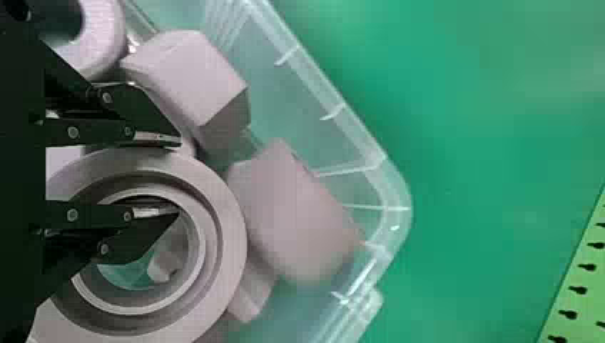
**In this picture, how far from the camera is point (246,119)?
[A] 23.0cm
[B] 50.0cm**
A

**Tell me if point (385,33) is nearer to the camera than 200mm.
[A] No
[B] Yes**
A

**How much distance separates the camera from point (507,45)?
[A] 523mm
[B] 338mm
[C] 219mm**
A

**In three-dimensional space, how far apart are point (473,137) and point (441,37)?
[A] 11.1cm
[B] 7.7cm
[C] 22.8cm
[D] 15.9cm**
D

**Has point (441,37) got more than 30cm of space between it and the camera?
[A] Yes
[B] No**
A

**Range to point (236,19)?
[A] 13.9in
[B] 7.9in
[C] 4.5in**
B

